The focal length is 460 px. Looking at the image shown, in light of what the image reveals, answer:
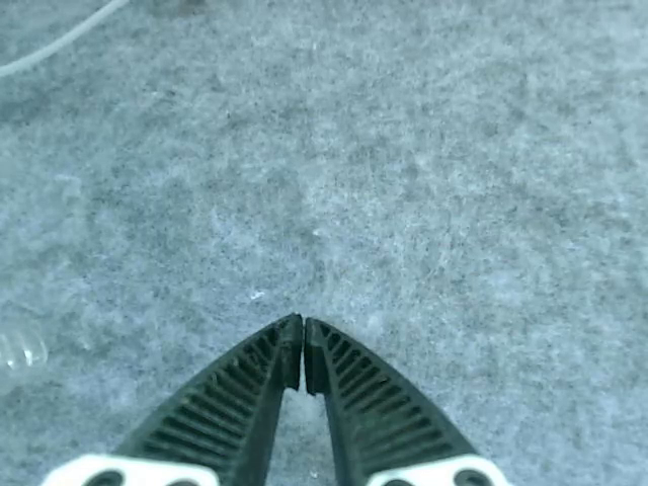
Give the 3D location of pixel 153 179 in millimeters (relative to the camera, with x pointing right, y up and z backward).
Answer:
(-66, 23, -167)

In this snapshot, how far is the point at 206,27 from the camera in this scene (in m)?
0.185

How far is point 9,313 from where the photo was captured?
15.5 cm

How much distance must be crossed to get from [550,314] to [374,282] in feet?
0.185

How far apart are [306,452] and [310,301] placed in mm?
45

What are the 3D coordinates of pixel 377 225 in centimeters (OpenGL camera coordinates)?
(1.4, 0.6, -15.7)

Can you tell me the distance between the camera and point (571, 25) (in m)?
0.175

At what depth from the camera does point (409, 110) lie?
16.8 centimetres

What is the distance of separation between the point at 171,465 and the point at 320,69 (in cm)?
14.6

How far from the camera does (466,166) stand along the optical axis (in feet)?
0.527

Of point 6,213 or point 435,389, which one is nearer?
point 435,389

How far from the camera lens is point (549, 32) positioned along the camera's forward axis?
0.175m

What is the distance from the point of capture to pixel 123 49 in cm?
18.4

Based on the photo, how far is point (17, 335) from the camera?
15.3 centimetres

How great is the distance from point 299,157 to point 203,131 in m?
0.038

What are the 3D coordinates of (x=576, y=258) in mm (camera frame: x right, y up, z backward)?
(79, -5, -149)

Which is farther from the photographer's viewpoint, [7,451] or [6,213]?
[6,213]

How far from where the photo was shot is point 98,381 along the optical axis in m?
0.147

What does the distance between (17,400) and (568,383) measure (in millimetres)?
174

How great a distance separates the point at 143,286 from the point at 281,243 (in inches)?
1.93

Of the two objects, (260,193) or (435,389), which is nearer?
(435,389)
